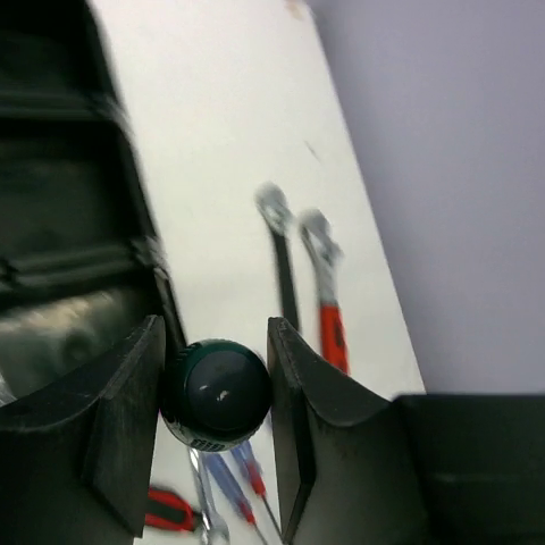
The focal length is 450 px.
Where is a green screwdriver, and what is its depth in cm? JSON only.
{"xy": [216, 395], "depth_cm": 12.8}
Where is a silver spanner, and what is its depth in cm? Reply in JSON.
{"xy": [277, 256], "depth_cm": 52.9}
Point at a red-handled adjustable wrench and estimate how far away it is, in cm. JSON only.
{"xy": [326, 307], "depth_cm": 55.0}
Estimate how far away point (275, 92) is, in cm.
60.3
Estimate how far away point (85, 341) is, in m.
0.372
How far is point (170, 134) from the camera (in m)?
0.478
